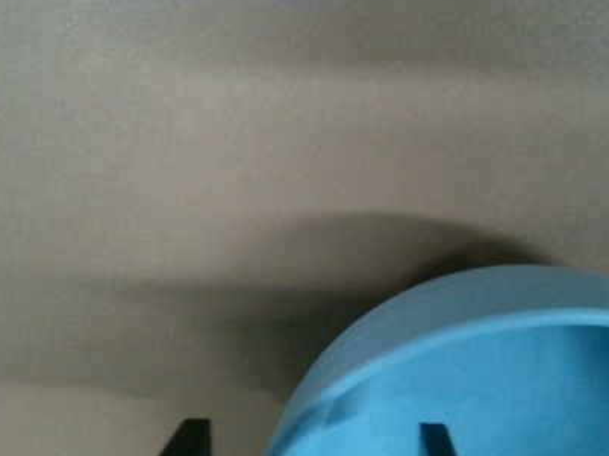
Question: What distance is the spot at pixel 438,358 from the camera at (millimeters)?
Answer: 182mm.

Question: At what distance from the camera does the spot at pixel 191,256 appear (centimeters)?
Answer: 17.2cm.

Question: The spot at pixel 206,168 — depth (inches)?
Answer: 6.3in.

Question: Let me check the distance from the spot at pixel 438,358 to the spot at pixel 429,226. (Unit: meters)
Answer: 0.047m.

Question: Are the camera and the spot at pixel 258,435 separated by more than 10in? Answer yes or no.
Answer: No.

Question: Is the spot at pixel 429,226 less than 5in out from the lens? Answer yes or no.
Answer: No.

